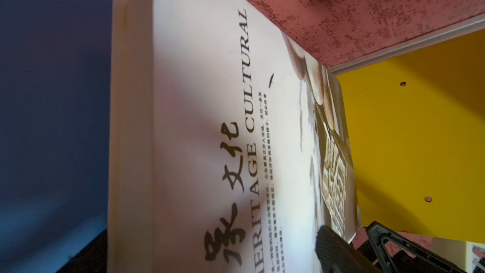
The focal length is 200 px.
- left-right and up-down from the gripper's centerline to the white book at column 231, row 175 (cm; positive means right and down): (1, -3)
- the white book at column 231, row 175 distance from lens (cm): 9
